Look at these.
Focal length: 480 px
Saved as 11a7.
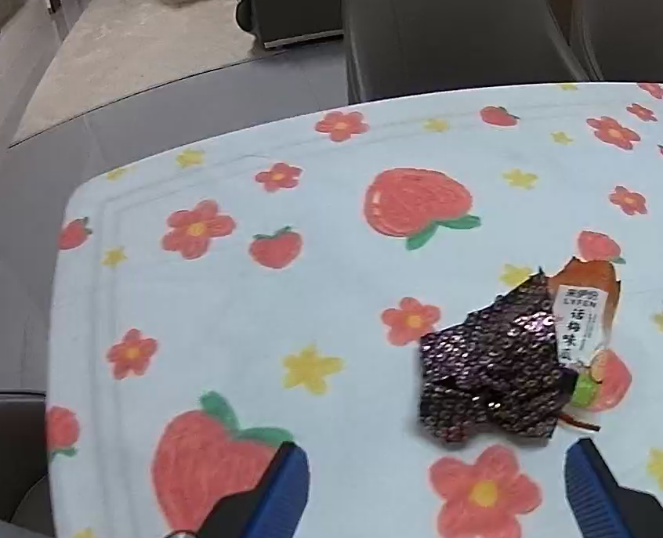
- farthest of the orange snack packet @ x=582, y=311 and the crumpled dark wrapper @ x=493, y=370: orange snack packet
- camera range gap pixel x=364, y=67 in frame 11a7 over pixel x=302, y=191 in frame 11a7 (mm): 374
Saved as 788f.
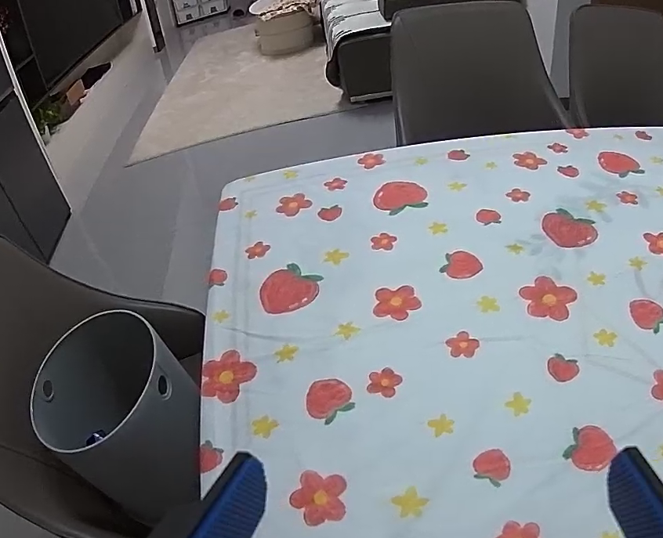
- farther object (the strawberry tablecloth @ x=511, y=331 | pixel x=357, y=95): pixel x=357, y=95
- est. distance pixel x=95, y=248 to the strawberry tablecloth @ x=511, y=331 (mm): 2129
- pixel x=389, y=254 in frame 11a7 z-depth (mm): 305
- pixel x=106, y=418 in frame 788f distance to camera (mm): 730
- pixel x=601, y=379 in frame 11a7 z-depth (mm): 217
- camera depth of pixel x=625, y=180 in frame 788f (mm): 647
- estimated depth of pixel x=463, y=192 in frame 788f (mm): 672
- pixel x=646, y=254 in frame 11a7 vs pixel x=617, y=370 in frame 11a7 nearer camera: pixel x=617, y=370 in frame 11a7
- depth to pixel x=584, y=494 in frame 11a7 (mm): 87
